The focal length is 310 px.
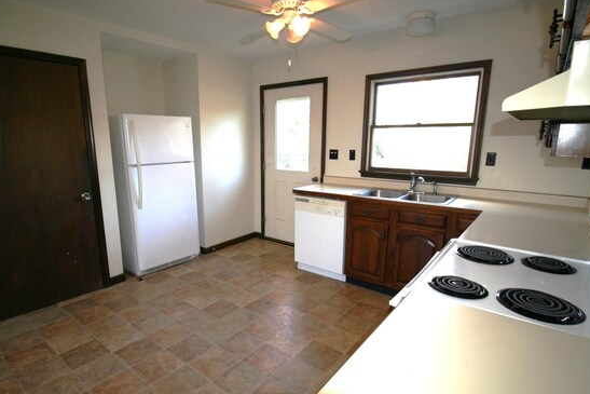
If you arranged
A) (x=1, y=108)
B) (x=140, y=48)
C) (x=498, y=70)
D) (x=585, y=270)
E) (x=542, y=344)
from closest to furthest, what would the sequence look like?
1. (x=542, y=344)
2. (x=585, y=270)
3. (x=1, y=108)
4. (x=498, y=70)
5. (x=140, y=48)

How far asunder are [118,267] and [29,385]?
1438 mm

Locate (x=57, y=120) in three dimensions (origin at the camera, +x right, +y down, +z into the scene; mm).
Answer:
(-2044, -656, 2607)

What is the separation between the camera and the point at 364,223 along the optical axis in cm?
303

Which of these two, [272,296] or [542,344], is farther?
[272,296]

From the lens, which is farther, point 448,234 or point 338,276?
point 338,276

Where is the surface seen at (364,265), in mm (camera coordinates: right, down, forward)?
(666, 668, 3082)

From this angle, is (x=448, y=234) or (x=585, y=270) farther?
(x=448, y=234)

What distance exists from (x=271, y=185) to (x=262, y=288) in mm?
1705

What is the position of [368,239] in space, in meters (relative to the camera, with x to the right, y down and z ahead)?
(0.69, 0.41, 3.02)

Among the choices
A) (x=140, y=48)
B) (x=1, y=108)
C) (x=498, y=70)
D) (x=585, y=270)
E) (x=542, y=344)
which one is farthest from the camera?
(x=140, y=48)

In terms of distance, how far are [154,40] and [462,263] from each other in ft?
11.3

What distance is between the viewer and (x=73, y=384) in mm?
1787

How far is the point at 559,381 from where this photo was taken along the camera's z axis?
2.36 feet

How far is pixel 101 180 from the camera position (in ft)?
9.56

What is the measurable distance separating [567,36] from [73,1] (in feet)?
10.1

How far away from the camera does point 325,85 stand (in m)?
3.71

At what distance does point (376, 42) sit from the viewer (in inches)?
131

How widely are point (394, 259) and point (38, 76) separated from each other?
341 cm

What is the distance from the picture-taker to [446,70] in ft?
9.93

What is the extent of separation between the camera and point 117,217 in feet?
10.0

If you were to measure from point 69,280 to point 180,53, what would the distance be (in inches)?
106

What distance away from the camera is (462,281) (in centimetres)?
121
